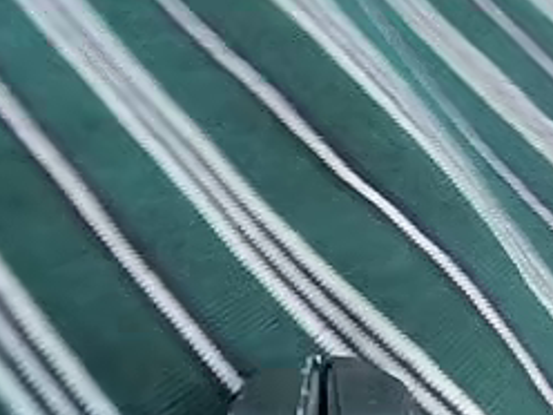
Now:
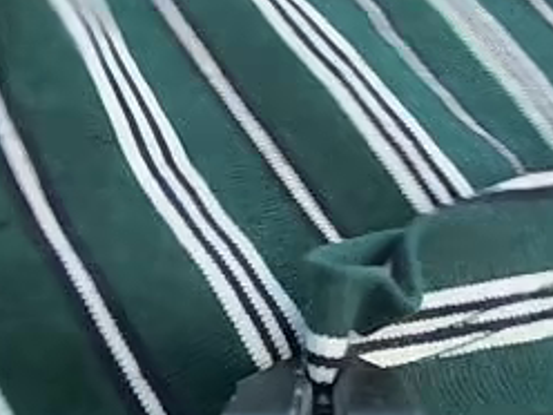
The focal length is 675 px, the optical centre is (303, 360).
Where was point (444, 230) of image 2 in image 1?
moved
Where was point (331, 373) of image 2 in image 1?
moved
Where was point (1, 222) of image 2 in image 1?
moved
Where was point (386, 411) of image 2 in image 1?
on the gripper
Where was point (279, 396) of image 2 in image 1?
on the gripper
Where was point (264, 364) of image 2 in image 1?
moved
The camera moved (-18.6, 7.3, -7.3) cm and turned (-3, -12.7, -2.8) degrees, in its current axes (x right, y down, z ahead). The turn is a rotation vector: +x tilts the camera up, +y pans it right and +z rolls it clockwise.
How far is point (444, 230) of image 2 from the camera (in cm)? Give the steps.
Match in image 1: it moved, so can't triangulate
Depth ≈ 10.9 cm
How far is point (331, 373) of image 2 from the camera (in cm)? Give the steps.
Match in image 1: it moved, so can't triangulate
Depth ≈ 9.3 cm
